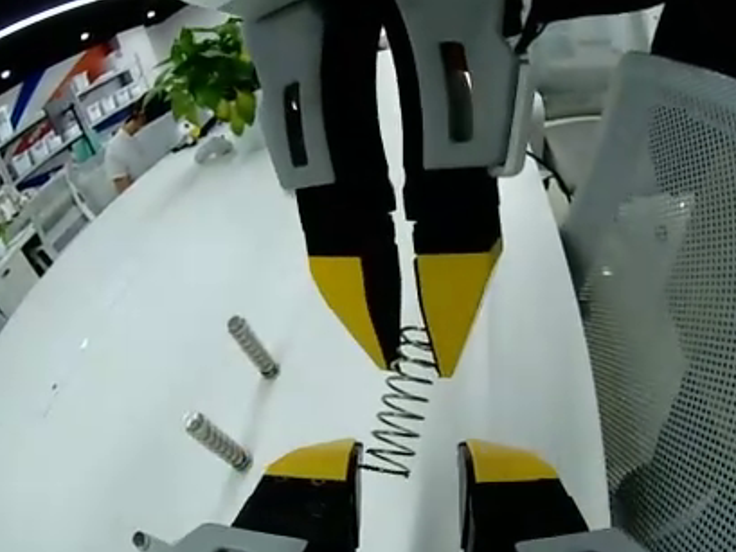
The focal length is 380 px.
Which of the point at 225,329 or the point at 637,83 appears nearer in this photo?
the point at 637,83

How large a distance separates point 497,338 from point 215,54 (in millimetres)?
708

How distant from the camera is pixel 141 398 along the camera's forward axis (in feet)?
0.998

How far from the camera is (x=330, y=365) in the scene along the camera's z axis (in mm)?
270

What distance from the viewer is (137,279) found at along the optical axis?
1.641 ft

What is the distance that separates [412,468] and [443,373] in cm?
10.6

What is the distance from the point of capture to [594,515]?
136 millimetres

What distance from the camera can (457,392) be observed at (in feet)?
0.723

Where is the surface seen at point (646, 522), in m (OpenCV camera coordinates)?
(0.147, 0.140, 0.134)

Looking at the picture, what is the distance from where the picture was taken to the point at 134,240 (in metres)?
0.645

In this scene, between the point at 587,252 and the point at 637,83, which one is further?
the point at 587,252

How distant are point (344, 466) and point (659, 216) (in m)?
0.232

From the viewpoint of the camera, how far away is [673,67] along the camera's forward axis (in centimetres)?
15.4

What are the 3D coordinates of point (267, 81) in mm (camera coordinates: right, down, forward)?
(-34, -61, 107)

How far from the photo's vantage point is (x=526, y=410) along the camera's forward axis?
19.5cm

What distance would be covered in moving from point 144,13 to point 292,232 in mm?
6844

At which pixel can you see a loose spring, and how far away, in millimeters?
[400,403], 228 millimeters

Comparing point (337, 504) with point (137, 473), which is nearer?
point (337, 504)
